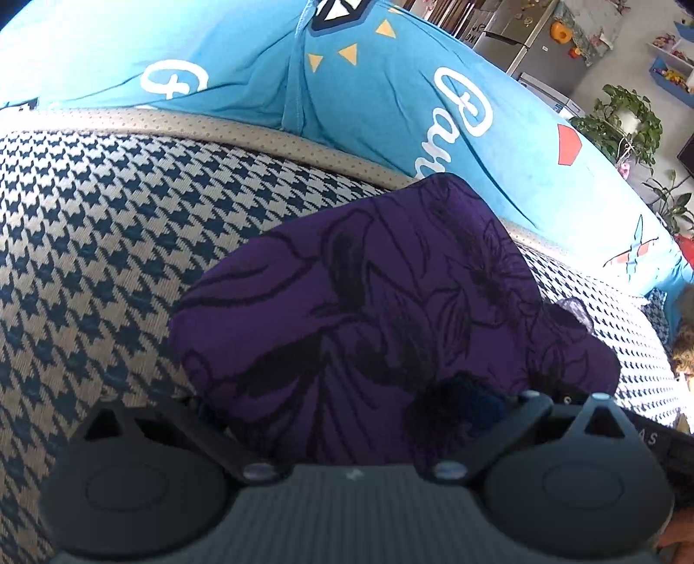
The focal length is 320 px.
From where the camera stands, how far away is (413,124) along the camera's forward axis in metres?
0.293

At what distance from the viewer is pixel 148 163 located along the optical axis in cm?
20.1

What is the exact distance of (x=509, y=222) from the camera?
14.60 inches

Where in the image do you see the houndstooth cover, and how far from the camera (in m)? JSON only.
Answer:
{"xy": [96, 225], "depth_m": 0.155}

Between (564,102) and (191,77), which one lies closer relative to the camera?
(191,77)

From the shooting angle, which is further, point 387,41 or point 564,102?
point 564,102

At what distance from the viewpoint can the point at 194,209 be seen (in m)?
0.194

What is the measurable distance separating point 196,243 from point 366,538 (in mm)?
185

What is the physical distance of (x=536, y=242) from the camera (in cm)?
38.1

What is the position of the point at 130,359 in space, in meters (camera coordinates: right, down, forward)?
(-0.109, 0.030, 0.129)

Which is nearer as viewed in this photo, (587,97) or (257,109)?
(257,109)

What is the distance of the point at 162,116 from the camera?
0.227 meters

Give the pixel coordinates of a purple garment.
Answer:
(368, 294)

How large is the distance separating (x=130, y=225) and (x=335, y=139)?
206 millimetres

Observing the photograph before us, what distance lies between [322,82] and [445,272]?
8.69 inches

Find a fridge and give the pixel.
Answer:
(516, 39)

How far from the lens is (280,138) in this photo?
26.6cm

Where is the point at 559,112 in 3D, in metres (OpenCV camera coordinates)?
(1.122, -1.018, 1.285)

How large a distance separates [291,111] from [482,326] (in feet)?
0.825

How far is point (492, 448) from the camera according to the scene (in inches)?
2.57
